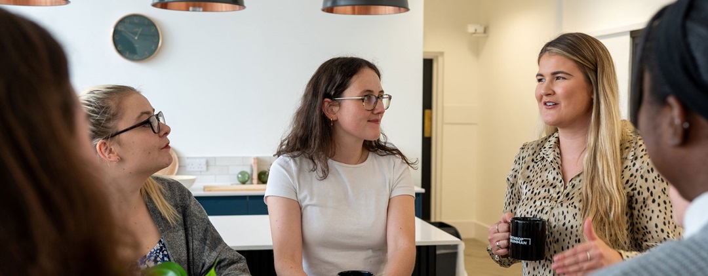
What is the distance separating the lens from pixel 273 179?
2.01m

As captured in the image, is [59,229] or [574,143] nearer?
[59,229]

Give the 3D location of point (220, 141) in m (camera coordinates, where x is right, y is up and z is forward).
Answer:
(-1.06, -0.03, 5.32)

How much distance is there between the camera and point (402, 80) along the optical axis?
5.49 meters

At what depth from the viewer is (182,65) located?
5227mm

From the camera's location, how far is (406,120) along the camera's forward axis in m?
5.51

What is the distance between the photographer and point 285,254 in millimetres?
1914

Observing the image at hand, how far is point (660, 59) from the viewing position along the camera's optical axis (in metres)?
0.62

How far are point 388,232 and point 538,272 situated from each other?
1.50 feet

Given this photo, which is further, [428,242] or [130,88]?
[428,242]

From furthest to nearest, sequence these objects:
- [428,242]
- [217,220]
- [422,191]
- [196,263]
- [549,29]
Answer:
[549,29]
[422,191]
[217,220]
[428,242]
[196,263]

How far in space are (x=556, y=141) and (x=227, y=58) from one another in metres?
3.74

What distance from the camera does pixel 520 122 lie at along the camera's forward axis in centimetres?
640

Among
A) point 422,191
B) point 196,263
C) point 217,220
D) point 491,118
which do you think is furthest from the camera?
point 491,118

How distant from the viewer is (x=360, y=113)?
2076 millimetres

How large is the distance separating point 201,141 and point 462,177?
3.29 meters

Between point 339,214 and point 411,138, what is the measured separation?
140 inches

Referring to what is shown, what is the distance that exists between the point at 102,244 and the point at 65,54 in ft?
0.64

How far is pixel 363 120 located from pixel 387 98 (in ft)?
0.54

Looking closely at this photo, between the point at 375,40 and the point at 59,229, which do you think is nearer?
the point at 59,229

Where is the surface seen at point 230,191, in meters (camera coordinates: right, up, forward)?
(-0.88, -0.38, 4.77)

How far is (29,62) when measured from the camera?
0.63m

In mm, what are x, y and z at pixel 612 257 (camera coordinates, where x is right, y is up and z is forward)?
(586, -272, 1515)
